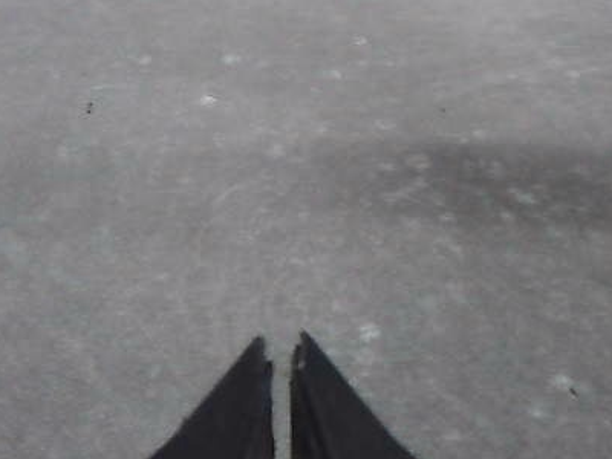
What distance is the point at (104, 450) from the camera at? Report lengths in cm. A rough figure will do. 24 centimeters
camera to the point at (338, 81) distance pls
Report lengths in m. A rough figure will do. 0.51 meters
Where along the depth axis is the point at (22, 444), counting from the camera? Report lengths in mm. 242 millimeters
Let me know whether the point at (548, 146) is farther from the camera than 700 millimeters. no
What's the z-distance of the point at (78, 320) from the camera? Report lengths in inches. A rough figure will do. 11 inches
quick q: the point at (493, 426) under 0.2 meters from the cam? no
